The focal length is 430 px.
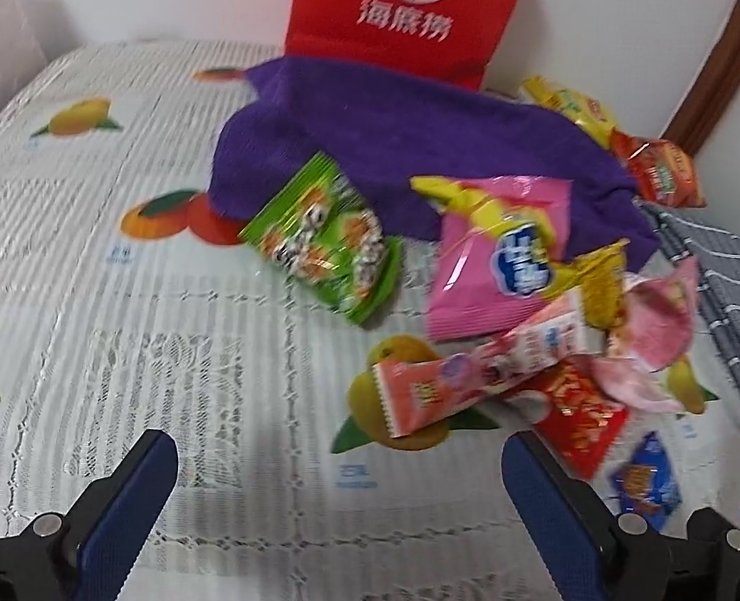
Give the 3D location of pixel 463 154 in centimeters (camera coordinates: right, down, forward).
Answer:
(8.6, -13.3, 36.7)

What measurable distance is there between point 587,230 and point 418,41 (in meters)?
0.262

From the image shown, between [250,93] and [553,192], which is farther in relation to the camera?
[250,93]

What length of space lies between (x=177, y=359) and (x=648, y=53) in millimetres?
767

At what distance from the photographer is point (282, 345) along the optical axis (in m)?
0.202

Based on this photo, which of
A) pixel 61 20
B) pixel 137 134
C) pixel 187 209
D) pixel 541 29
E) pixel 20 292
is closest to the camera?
pixel 20 292

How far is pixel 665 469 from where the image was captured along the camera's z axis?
192 mm

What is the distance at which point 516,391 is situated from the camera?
0.682ft

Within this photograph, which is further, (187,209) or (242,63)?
(242,63)

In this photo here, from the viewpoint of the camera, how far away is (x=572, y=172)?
1.330 feet

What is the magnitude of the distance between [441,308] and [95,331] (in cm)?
17.2

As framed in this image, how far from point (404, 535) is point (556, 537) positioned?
0.096 meters

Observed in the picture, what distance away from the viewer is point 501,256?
208 mm

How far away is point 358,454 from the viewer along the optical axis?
0.175 metres

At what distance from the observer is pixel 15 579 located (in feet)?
0.131

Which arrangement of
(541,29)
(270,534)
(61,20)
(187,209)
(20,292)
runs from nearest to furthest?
(270,534) → (20,292) → (187,209) → (61,20) → (541,29)

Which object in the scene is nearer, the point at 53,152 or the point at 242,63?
the point at 53,152

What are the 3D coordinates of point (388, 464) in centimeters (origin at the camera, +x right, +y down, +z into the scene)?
(0.9, 7.1, 17.5)

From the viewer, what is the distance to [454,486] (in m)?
0.176

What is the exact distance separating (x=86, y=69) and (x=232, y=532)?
475mm

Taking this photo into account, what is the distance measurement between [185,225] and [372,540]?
0.197 m

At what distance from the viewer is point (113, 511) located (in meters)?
0.067

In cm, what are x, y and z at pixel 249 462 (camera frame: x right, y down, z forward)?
(-4.8, 6.6, 16.0)
